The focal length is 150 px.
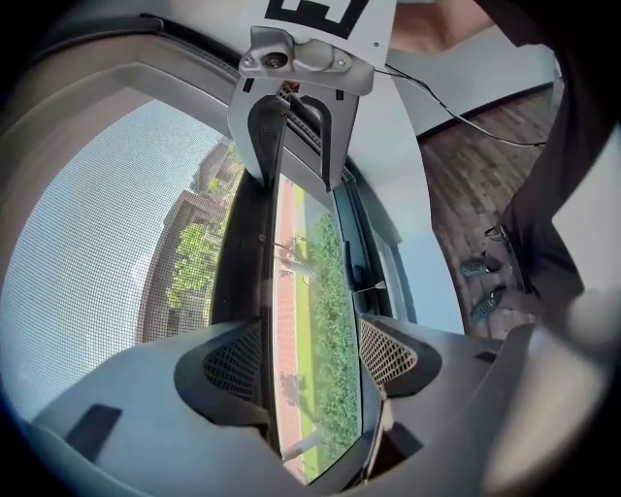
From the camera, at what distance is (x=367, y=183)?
1.851ft

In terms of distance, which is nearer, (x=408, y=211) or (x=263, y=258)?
(x=263, y=258)

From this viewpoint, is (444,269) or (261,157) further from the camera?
(444,269)

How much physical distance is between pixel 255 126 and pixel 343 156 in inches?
3.48

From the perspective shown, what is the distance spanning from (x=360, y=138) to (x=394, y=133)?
0.120m

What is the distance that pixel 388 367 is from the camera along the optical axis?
5.1cm

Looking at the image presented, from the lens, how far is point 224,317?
74 mm

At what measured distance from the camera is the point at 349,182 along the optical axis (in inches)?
18.91

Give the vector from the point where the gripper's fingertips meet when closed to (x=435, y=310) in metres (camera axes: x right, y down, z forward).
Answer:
(0.822, 0.355, 0.642)

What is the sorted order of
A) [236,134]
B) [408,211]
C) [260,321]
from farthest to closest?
[408,211]
[236,134]
[260,321]

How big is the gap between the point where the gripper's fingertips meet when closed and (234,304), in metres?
0.064

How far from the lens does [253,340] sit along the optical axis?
68 mm

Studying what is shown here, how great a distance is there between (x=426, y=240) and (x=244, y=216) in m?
1.216

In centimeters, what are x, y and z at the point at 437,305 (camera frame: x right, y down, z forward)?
(84.3, 37.7, 75.3)

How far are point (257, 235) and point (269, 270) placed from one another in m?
0.028

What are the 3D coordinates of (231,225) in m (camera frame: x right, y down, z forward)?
(-0.057, -0.017, 0.099)

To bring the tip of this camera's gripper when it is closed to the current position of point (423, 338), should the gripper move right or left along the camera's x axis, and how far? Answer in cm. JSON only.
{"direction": "right", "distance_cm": 3.7}

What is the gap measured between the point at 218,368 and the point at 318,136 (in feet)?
1.545

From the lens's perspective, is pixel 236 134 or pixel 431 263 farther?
pixel 431 263

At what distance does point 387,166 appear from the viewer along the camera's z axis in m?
0.493

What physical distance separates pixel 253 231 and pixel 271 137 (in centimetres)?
12.1

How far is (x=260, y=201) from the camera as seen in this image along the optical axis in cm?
11.6

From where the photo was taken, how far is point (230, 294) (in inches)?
3.22

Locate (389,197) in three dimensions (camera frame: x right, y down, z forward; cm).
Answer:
(38.6, -24.6, 63.6)

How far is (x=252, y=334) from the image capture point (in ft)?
0.221

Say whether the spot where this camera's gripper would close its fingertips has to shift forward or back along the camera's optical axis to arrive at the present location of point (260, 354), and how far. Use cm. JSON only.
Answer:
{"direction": "back", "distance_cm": 3.6}

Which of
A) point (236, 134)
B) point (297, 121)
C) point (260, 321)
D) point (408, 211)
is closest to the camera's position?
point (260, 321)
